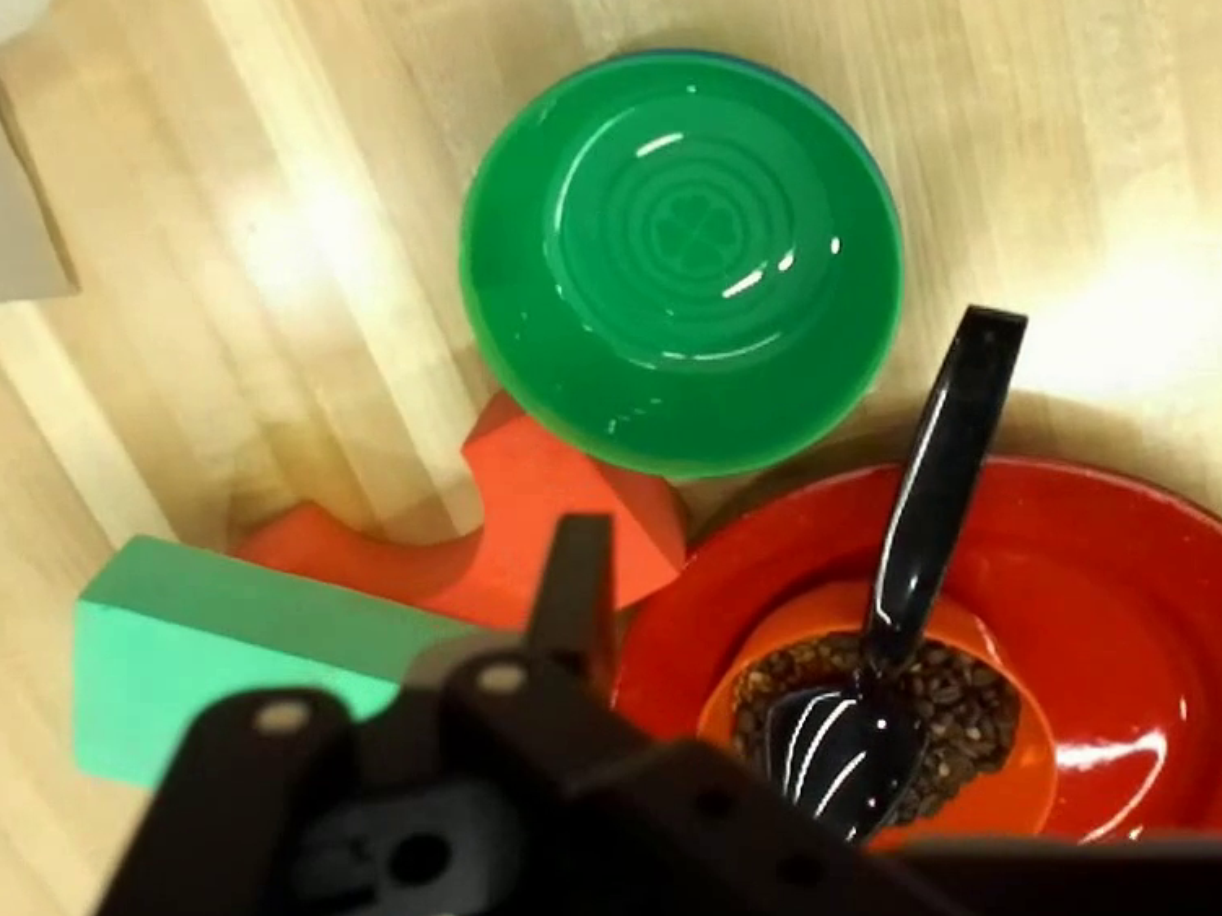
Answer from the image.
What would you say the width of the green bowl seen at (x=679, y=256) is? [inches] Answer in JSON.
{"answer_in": 4.7}

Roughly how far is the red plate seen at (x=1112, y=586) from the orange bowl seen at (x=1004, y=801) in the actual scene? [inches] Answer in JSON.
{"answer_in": 3.3}

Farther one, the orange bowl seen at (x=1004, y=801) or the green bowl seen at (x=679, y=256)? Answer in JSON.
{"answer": "orange bowl"}

